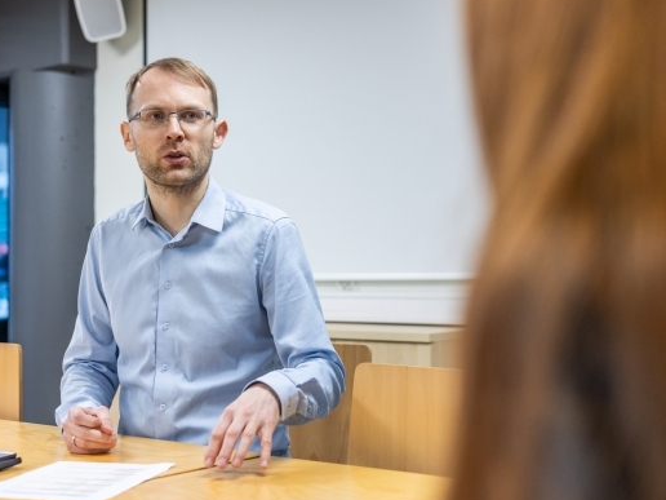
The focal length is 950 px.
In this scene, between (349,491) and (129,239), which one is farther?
(129,239)

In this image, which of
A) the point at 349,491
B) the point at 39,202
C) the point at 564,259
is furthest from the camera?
the point at 39,202

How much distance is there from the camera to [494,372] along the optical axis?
0.40m

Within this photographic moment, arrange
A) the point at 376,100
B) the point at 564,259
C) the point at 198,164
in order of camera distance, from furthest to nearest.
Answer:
the point at 376,100
the point at 198,164
the point at 564,259

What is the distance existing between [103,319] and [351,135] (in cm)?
199

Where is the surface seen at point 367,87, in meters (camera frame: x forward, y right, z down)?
(4.21, 0.15, -0.72)

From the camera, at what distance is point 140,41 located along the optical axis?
5045 millimetres

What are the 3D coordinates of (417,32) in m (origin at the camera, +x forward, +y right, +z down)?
(4.06, 0.36, -0.93)

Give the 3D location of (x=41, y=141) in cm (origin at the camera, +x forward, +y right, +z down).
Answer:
(505, -156, -58)

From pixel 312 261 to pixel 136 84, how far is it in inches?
77.6

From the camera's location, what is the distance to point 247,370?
7.75 feet

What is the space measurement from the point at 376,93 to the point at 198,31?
1203 millimetres

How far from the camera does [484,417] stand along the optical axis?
41 centimetres

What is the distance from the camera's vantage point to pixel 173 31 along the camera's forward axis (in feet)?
16.2

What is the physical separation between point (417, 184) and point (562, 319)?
12.2ft

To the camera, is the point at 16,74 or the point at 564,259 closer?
the point at 564,259

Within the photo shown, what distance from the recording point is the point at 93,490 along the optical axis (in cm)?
167

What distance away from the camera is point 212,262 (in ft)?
7.87

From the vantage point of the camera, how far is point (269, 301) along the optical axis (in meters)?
2.38

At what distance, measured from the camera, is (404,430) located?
6.95 ft

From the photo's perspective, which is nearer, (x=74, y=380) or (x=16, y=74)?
(x=74, y=380)

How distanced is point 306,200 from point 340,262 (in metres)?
0.34

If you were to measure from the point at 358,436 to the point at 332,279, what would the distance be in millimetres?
2172
